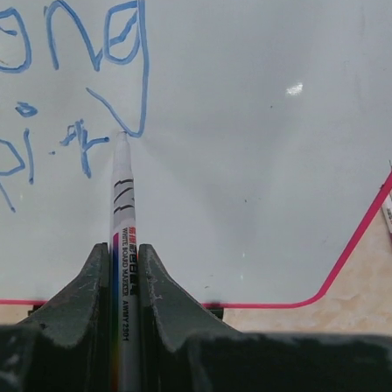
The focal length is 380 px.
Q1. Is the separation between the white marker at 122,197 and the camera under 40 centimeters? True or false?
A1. true

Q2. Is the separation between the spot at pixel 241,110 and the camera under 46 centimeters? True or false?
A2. true

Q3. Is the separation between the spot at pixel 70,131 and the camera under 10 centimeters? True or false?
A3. false

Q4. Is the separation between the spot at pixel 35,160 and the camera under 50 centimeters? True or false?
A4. true

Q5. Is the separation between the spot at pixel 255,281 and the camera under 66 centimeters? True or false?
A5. true

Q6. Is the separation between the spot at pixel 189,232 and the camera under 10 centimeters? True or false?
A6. false

